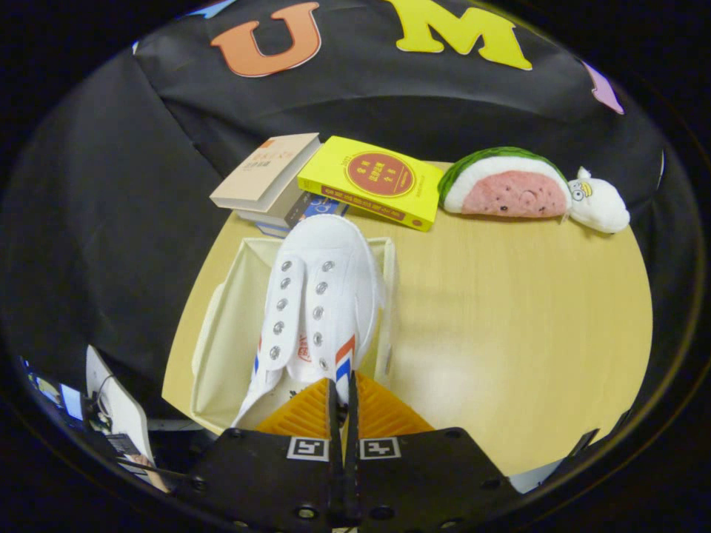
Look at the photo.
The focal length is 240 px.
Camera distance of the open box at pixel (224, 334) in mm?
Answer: 250 mm
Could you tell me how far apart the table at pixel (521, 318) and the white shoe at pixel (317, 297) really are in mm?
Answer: 342 mm
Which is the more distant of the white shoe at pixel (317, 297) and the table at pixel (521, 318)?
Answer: the table
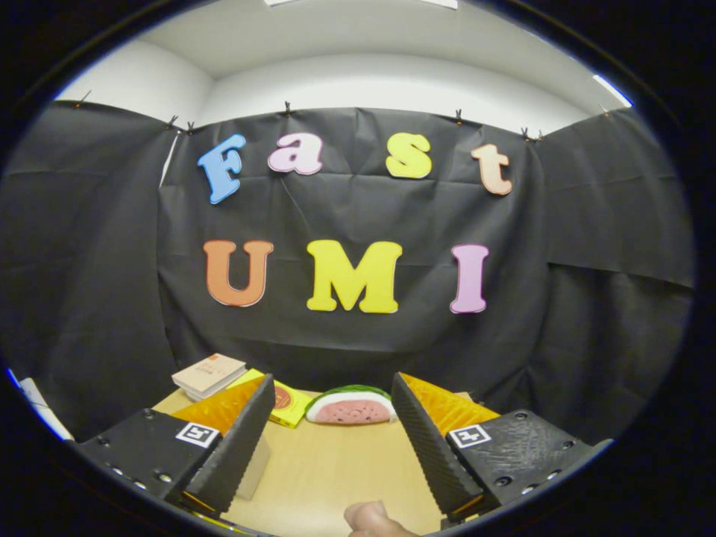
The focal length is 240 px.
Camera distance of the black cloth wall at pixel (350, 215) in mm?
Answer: 907 mm
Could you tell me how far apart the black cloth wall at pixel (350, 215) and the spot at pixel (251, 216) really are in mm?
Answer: 418 mm
